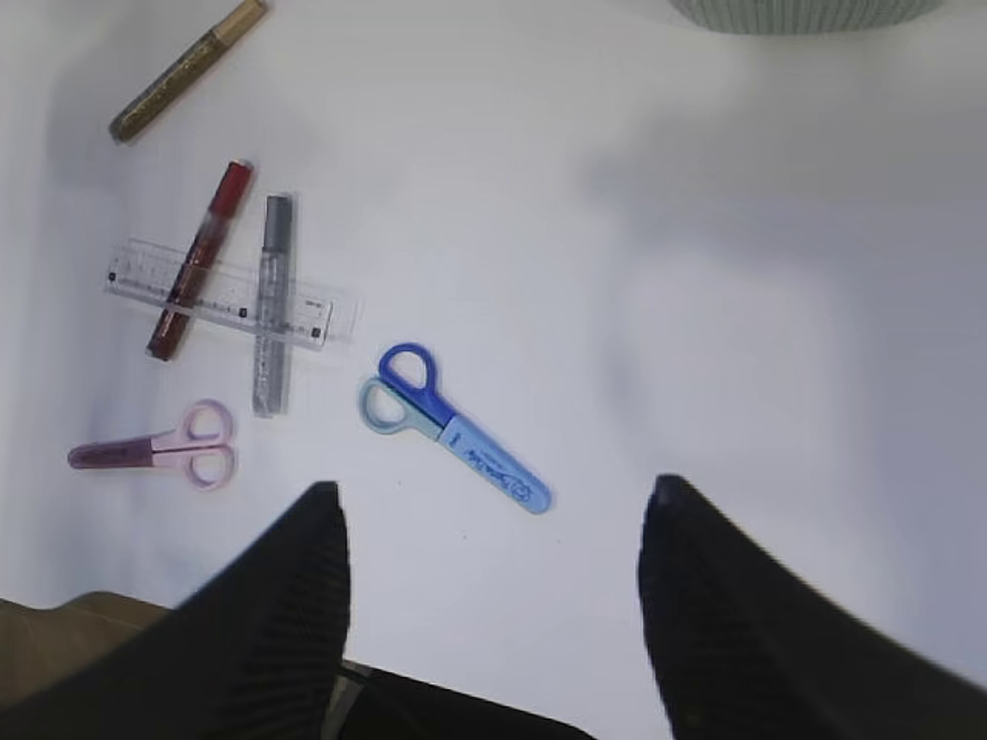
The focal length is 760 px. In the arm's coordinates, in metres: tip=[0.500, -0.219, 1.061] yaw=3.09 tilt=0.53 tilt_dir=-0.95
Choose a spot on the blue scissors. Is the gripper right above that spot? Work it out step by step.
Blue scissors: pixel (455, 433)
Going straight down, the gripper lands at: (665, 382)
Error right in the image ≈ -0.111 m
Error up in the image ≈ -0.029 m
Image right, in the arm's axes = (cos(yaw), sin(yaw)) = (cos(3.09), sin(3.09)) = (-0.999, 0.052)
Image up, in the arm's axes = (-sin(yaw), cos(yaw)) = (-0.052, -0.999)
Move = error right * image right + error up * image up = -0.111 * (-0.999, 0.052) + (-0.029) * (-0.052, -0.999) = (0.112, 0.023) m
Target = tip + move = (0.500, -0.219) + (0.112, 0.023) = (0.612, -0.196) m
Distance to move = sqrt(0.112^2 + 0.023^2) = 0.114 m
Lined up (within 0.02 m)? 0.114 >= 0.02, so no
